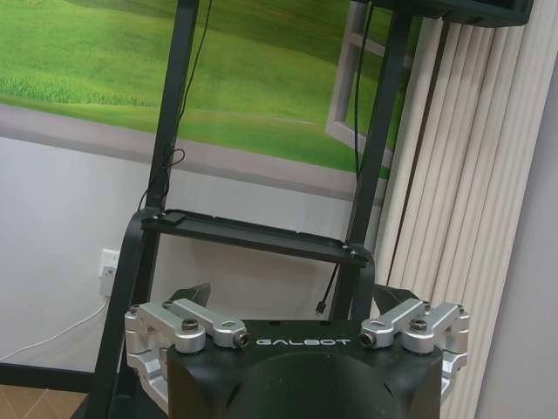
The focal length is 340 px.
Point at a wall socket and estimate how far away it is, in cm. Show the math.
Location: (109, 257)
Opposite edges: (102, 295), (111, 249)
Apparent span = sqrt((111 - 102)^2 + (295 - 249)^2) = 47 px
True span ≈ 13.0 cm
Distance = focal length * true span / apparent span = 340 * 13.0 / 47 = 94.0 cm
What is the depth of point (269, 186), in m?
0.988
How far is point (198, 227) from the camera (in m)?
0.749
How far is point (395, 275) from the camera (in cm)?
91.3
